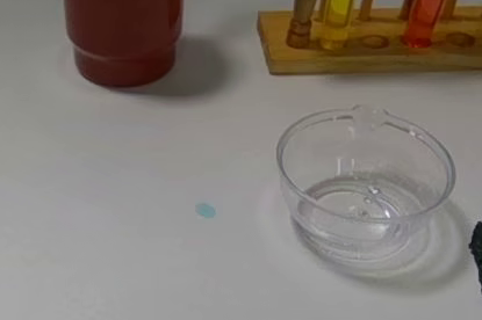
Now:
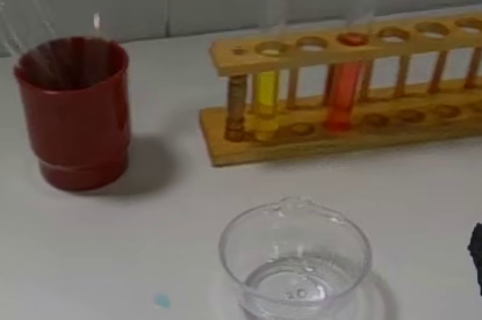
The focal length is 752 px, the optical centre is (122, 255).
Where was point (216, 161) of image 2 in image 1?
[274, 69]
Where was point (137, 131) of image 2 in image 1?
[187, 31]
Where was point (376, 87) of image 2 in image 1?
[464, 4]
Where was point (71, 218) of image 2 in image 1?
[108, 119]
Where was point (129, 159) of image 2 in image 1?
[176, 58]
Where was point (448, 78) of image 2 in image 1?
out of view
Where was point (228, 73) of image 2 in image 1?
out of view
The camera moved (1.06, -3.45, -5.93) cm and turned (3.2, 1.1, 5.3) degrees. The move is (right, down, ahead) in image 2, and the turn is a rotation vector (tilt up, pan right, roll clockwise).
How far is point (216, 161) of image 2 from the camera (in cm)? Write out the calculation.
Match in image 1: (274, 69)
Lens distortion: small
With the camera's turn undone = (274, 69) rotated by (-3.2, -1.1, -5.3) degrees = (242, 101)
Shift in y = 101 - 161 = -60 px
Pixels from centre = 101 - 255 = -154 px
Depth = (focal length * move down - pixels from centre * move ahead) / shift = (752 * (-3.45) - (-154) * (-5.93)) / (-60) = (-2594.4 - 913.22) / (-60) = -3507.62 / (-60) = 58.5 cm
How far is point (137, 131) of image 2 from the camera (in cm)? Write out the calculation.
Match in image 1: (187, 31)
Lens distortion: small
With the camera's turn undone = (187, 31) rotated by (-3.2, -1.1, -5.3) degrees = (153, 72)
Shift in y = 72 - 131 = -59 px
Pixels from centre = 72 - 255 = -183 px
Depth = (focal length * move down - pixels from centre * move ahead) / shift = (752 * (-3.45) - (-183) * (-5.93)) / (-59) = (-2594.4 - 1085.19) / (-59) = -3679.59 / (-59) = 62.4 cm
